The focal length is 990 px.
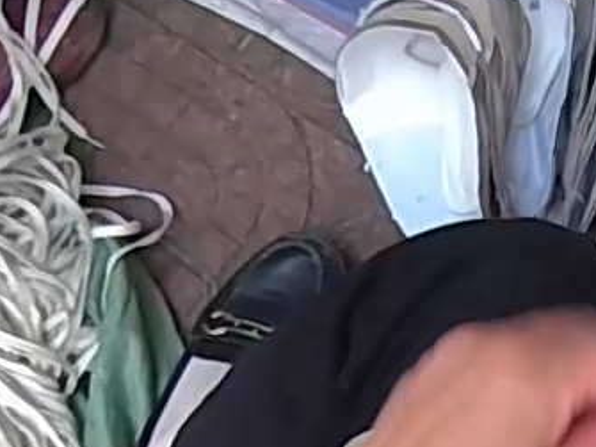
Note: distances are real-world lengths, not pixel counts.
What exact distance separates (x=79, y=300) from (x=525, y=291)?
488mm

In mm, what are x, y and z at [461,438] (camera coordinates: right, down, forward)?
(45, 60, 271)

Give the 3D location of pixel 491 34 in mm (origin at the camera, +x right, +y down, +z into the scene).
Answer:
(138, -135, 702)

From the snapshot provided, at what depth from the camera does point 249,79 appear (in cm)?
91.3

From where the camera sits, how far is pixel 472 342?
291 millimetres

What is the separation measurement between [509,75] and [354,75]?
153 millimetres

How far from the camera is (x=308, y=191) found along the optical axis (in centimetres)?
86.8

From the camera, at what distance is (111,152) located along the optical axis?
3.022 feet

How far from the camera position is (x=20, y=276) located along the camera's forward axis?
2.662 ft

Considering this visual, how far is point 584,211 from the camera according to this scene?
2.339 feet

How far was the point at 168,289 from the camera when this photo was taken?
86.1cm

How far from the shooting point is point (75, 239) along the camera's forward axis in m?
0.85

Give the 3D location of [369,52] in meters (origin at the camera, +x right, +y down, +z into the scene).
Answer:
(0.061, -0.140, 0.830)

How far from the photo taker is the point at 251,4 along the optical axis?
3.032 feet
